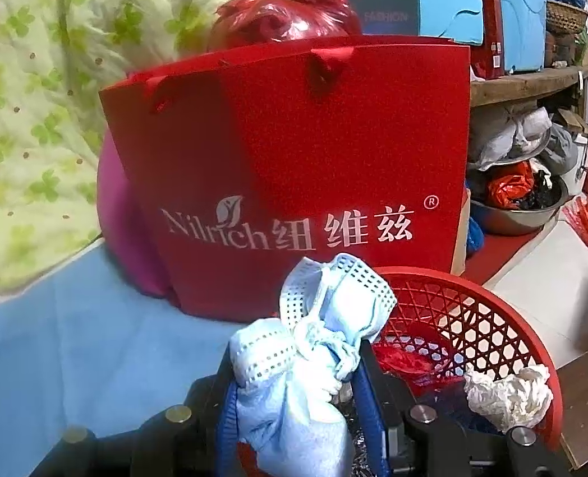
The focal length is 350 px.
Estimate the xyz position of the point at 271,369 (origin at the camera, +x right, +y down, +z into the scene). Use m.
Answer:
(-0.006, 0.035, 0.088)

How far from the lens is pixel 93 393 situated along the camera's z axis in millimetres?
363

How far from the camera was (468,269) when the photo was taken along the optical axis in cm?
102.0

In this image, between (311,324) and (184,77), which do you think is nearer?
(311,324)

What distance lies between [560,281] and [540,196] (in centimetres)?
31.7

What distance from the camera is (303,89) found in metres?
0.217

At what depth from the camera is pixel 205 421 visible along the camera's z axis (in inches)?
2.85

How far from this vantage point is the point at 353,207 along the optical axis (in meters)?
0.278

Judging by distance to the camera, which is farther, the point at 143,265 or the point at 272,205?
the point at 143,265

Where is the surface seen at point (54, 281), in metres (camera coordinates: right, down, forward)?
(-0.531, 0.087, 0.623)

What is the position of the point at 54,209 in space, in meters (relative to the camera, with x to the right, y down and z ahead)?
(-0.648, -0.088, 0.767)

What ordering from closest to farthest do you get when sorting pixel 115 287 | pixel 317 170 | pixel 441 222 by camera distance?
pixel 317 170, pixel 441 222, pixel 115 287

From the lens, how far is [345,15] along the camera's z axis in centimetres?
39.1

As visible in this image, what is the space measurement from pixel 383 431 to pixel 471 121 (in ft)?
3.395

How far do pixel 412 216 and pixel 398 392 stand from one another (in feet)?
0.722

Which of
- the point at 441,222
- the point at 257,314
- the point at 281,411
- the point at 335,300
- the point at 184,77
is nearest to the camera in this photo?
the point at 281,411

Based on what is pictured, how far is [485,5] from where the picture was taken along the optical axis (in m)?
0.483

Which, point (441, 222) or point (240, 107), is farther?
point (441, 222)

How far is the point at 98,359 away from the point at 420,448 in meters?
0.484

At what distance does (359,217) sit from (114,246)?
0.429 metres

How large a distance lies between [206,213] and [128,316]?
0.289 m

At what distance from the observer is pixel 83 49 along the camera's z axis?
0.605 meters

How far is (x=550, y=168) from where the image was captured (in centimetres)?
108.9
